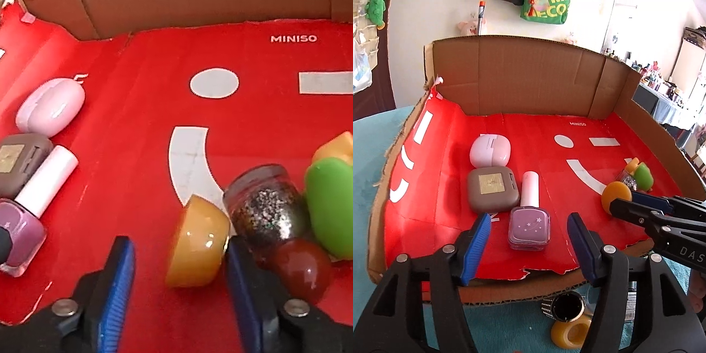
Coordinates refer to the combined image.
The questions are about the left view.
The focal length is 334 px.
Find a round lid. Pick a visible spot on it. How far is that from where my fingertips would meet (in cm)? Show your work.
Where the fingertips would meet: at (181, 253), depth ≈ 12.9 cm
Round lid: at (197, 242), depth ≈ 11.2 cm
Forward = object depth - fingertip depth = 11.2 - 12.9 = -1.7 cm
Right of the fingertips ≈ 0.5 cm
Down from the fingertips ≈ -0.9 cm
Total distance = √(forward² + right² + down²) = √((-1.7)² + 0.5² + (-0.9)²) = 2.0 cm
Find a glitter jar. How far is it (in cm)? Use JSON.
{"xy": [265, 211], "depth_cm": 11.8}
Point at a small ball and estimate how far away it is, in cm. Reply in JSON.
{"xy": [303, 268], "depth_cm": 10.3}
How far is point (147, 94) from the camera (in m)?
0.224
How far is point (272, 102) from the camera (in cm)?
19.4
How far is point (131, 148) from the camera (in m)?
0.195
